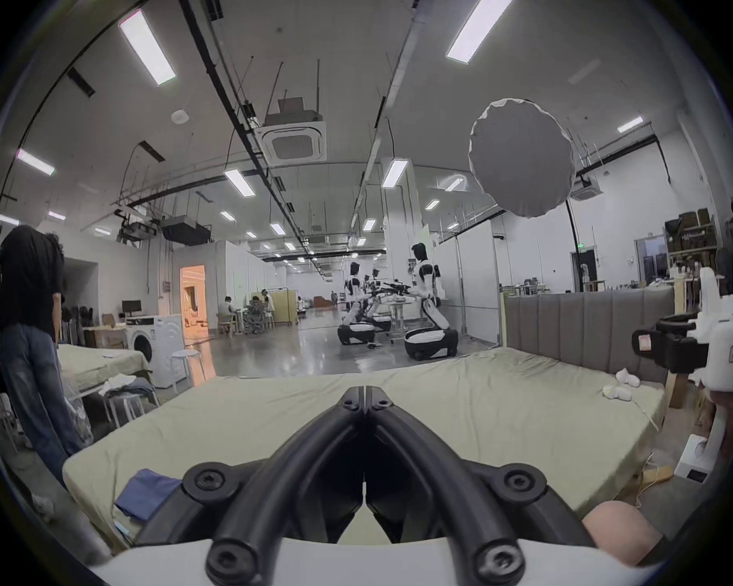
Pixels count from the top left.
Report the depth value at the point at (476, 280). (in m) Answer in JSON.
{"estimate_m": 3.28}

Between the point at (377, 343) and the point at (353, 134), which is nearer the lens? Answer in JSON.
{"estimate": "point at (377, 343)"}

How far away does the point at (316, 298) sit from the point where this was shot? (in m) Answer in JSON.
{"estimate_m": 8.31}

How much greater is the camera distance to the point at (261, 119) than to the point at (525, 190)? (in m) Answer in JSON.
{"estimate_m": 2.89}

